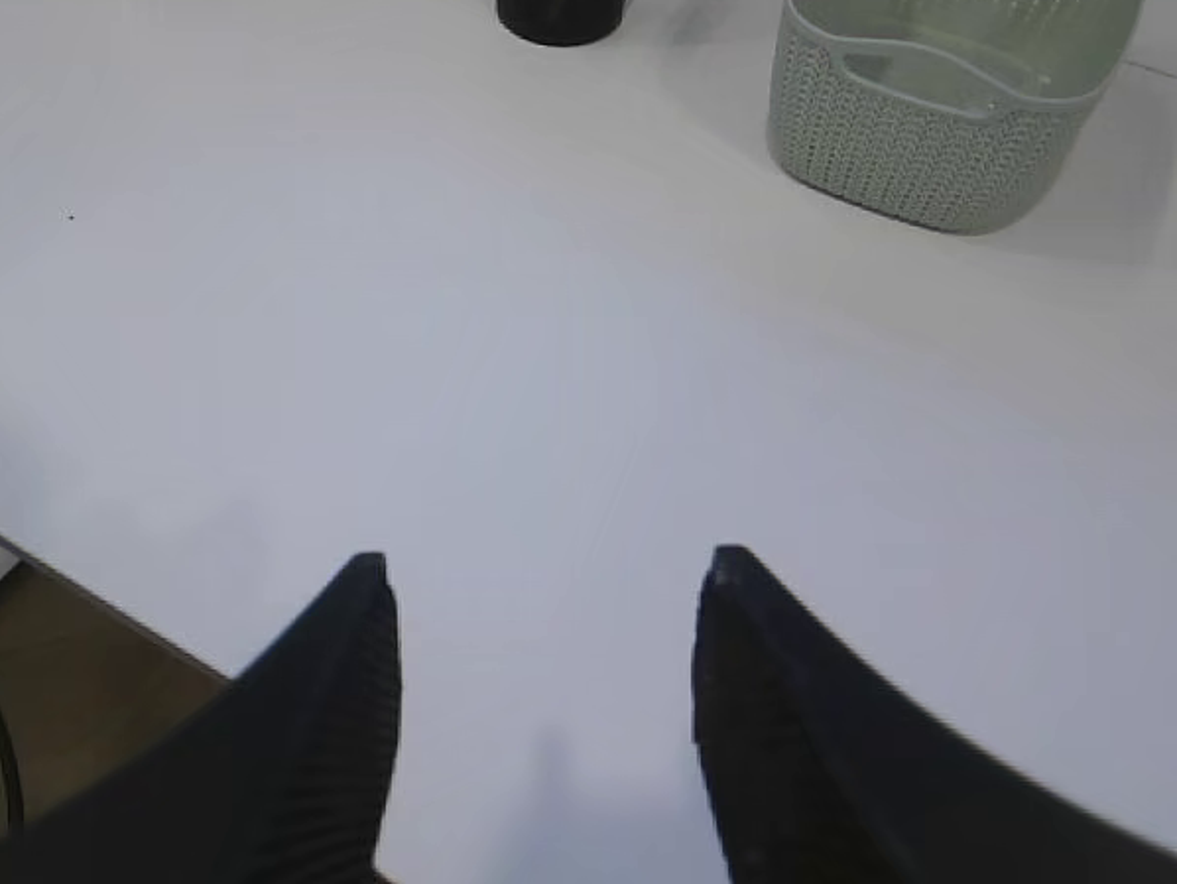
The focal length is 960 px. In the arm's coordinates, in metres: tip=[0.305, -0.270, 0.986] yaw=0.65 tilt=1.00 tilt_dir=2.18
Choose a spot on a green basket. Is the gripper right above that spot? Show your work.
Green basket: pixel (947, 65)
Where the gripper would land: (489, 833)
Error right in the image ≈ 0.191 m
Error up in the image ≈ 0.292 m
Image right, in the arm's axes = (cos(yaw), sin(yaw)) = (cos(0.65), sin(0.65)) = (0.796, 0.605)
Image up, in the arm's axes = (-sin(yaw), cos(yaw)) = (-0.605, 0.796)
Move = error right × image right + error up × image up = 0.191 × (0.796, 0.605) + 0.292 × (-0.605, 0.796) = (-0.025, 0.348) m
Goal = tip + move = (0.305, -0.270) + (-0.025, 0.348) = (0.280, 0.078) m
Distance to move = √((-0.025)² + 0.348²) = 0.349 m
Lined up (within 0.02 m)? 0.349 ≥ 0.02, so no
